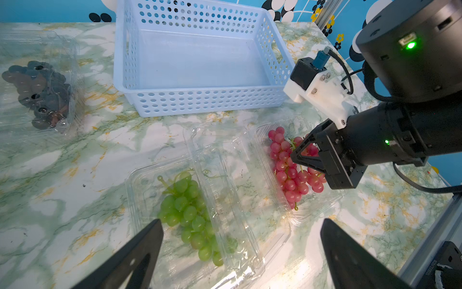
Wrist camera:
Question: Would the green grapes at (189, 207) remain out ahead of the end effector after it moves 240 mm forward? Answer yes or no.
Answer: No.

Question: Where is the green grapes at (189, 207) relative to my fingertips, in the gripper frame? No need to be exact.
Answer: The TCP reaches the green grapes at (189, 207) after a tool-frame translation of 70 mm to the left, 105 mm down and 103 mm forward.

